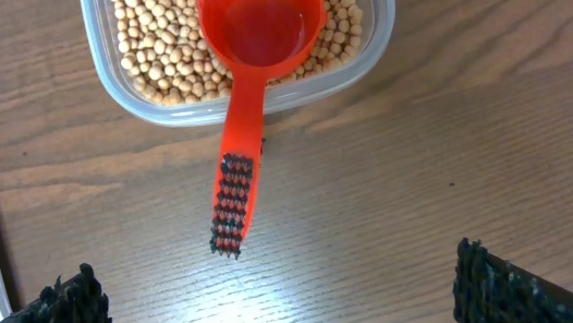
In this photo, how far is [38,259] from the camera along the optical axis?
0.817 feet

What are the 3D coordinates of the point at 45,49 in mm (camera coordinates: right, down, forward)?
(-177, -82, 247)

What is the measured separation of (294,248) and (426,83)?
150 millimetres

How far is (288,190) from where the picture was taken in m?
0.25

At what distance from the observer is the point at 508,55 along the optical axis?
0.844 feet

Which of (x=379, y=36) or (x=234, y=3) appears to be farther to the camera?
(x=234, y=3)

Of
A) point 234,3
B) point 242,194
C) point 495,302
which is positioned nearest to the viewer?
point 495,302

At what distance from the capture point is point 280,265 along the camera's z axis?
254 mm

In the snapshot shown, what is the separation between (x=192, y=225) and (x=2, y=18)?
20.6 centimetres

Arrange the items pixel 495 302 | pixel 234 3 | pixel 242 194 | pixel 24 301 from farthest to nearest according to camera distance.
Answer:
pixel 24 301
pixel 234 3
pixel 242 194
pixel 495 302

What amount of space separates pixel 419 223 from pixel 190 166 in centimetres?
16.9

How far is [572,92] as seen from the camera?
0.26 meters

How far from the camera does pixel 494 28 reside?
257 mm

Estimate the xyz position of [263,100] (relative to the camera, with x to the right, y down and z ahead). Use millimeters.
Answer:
(-12, -30, 176)

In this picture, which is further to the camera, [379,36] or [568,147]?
[568,147]

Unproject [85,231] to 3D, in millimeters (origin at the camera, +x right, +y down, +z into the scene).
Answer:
(-147, 52, 250)

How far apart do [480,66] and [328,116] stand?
114mm

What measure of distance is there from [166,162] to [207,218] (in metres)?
0.05

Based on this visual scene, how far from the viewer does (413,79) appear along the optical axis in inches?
10.07

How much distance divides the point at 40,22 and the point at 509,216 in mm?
366

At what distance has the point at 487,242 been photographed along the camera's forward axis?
25.8cm

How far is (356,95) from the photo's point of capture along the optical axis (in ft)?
0.83

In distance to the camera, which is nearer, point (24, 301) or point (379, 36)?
point (379, 36)
